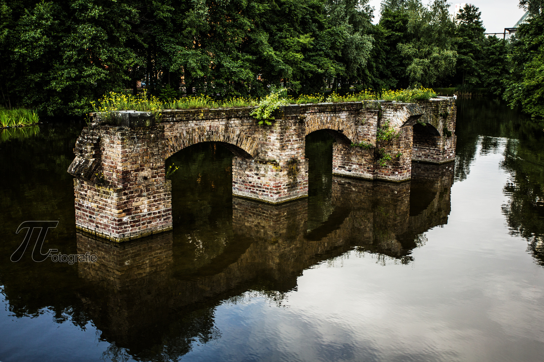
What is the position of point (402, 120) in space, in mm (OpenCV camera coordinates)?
(4267, -1998, 14898)

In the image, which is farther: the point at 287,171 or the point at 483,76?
the point at 483,76

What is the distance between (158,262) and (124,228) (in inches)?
51.5

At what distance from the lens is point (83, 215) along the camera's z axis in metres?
10.1

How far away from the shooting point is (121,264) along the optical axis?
857 centimetres

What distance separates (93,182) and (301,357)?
594 centimetres

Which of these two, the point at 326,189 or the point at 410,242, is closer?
the point at 410,242

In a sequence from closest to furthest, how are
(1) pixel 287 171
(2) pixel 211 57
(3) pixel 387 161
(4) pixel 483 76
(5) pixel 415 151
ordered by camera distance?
(1) pixel 287 171, (3) pixel 387 161, (5) pixel 415 151, (2) pixel 211 57, (4) pixel 483 76

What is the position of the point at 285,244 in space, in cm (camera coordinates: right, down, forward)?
(31, 140, 1000)

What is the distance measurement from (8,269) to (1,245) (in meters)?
1.33

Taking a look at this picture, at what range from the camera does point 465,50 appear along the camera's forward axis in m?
56.1

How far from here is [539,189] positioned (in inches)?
593

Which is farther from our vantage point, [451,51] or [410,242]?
[451,51]

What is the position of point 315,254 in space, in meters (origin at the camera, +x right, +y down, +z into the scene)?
(0.90, 1.54, 9.51)

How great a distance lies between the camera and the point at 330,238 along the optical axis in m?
10.4

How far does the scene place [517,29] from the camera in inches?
1261

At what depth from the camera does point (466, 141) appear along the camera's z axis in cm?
2520

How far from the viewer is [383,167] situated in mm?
15422

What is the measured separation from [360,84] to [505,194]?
1106 inches

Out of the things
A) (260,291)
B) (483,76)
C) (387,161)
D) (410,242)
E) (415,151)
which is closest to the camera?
(260,291)

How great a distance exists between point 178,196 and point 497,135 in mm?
21918

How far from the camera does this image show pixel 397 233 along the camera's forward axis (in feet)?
35.7

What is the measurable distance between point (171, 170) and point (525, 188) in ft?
39.3
